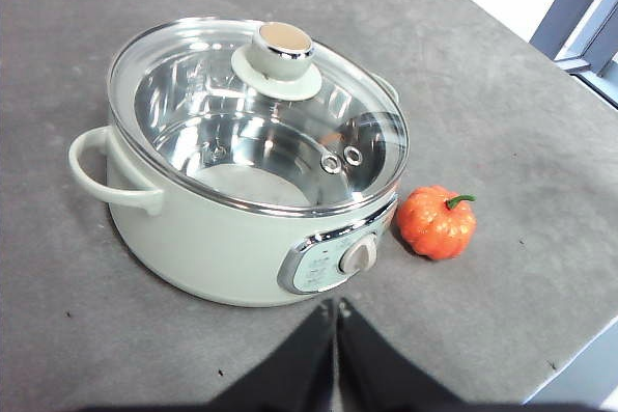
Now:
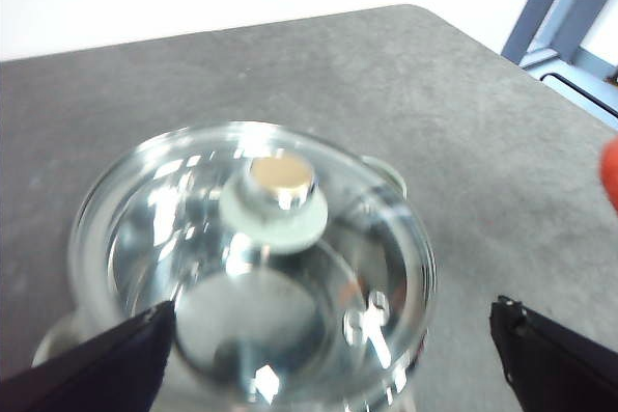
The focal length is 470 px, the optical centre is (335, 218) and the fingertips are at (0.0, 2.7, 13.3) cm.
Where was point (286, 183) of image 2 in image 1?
[288, 46]
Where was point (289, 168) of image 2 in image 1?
[292, 35]
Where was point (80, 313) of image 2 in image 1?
[111, 128]
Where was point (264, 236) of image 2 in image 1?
[266, 88]
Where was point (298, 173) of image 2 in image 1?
[298, 40]
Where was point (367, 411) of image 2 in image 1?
[335, 232]
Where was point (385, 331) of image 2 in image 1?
[359, 189]
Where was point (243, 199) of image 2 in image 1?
[251, 58]
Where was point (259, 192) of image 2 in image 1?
[265, 48]
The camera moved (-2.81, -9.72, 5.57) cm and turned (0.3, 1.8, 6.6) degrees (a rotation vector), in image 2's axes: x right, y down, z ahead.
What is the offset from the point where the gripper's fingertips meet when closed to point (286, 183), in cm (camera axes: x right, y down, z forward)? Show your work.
In image 1: (288, 46)
Lens distortion: small
With the camera's turn undone = (288, 46) rotated by (-0.3, -1.8, -6.6) degrees = (254, 55)
Parallax in y = 55 - 183 = -128 px
Pixels from centre = 55 - 218 = -163 px
Depth = (focal length * move down - pixels from centre * move ahead) / parallax = (470 * (-9.72) - (-163) * 5.57) / (-128) = (-4568.4 - (-907.91)) / (-128) = -3660.49 / (-128) = 28.6 cm
Right of the camera = (x - centre x) * depth / focal length = (286 - 335) * 28.6 / 470 = -3.0 cm
Down from the camera = (y - centre y) * depth / focal length = (183 - 218) * 28.6 / 470 = -2.1 cm
Offset = (right, down, depth) - fingertips = (-3.0, -2.1, 28.6) - (0.0, 2.7, 13.3) = (-3.0, -4.8, 15.3) cm
Between the fingers? no
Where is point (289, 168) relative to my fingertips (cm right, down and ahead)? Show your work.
In image 1: (292, 35)
Lens distortion: small
With the camera's turn undone = (292, 35) rotated by (-0.3, -1.8, -6.6) degrees = (257, 44)
Parallax in y = 44 - 168 = -124 px
Pixels from centre = 44 - 218 = -174 px
Depth = (focal length * move down - pixels from centre * move ahead) / parallax = (470 * (-9.72) - (-174) * 5.57) / (-124) = (-4568.4 - (-969.18)) / (-124) = -3599.22 / (-124) = 29.0 cm
Right of the camera = (x - centre x) * depth / focal length = (289 - 335) * 29.0 / 470 = -2.8 cm
Down from the camera = (y - centre y) * depth / focal length = (168 - 218) * 29.0 / 470 = -3.1 cm
Offset = (right, down, depth) - fingertips = (-2.8, -3.1, 29.0) - (0.0, 2.7, 13.3) = (-2.8, -5.8, 15.7) cm
Between the fingers? no
